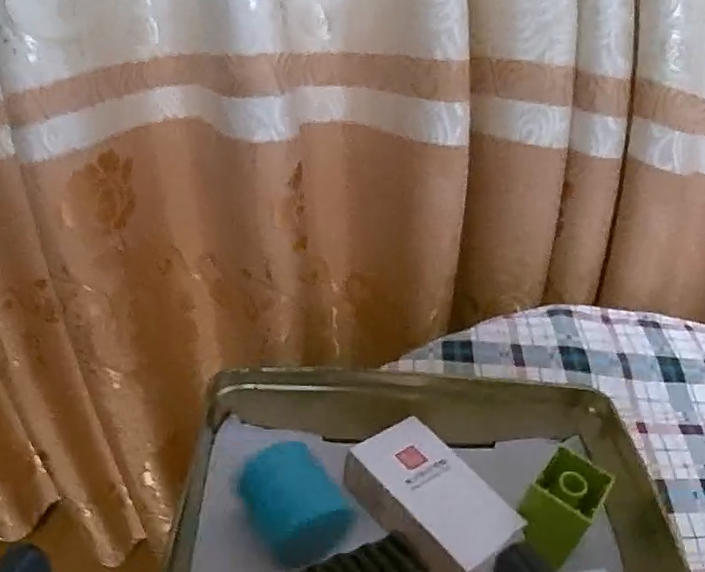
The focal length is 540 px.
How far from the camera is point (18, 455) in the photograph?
70.1cm

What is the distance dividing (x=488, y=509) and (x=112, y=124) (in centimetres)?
42.4

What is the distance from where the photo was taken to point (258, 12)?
1.087ft

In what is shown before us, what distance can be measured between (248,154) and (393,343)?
231 millimetres

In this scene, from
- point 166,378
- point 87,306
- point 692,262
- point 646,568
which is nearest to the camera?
point 646,568

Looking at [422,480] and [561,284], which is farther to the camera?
[561,284]

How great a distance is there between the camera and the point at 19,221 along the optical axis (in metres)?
0.473

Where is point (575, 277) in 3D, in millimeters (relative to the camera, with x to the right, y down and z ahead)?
(192, -14, 434)

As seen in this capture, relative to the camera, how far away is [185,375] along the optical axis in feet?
1.956

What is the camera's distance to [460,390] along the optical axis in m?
0.248

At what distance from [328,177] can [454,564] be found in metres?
0.368

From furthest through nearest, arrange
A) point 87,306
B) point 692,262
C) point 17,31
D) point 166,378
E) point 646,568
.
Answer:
1. point 166,378
2. point 87,306
3. point 692,262
4. point 17,31
5. point 646,568

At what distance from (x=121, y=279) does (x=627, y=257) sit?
46.1cm

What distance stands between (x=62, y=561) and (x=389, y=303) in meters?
0.732

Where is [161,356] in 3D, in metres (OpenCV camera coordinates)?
(-0.209, 0.074, 0.557)

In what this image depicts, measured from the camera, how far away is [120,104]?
0.429m

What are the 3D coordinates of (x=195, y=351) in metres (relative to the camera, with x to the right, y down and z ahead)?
(-0.181, 0.074, 0.597)

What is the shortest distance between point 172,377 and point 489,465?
0.429 metres

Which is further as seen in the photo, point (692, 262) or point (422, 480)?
point (692, 262)

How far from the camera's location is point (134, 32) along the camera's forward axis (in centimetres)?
41.6

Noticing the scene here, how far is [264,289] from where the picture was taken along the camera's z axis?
1.428 feet

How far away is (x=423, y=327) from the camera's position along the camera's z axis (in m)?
0.466

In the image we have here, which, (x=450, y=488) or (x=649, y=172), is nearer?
(x=450, y=488)
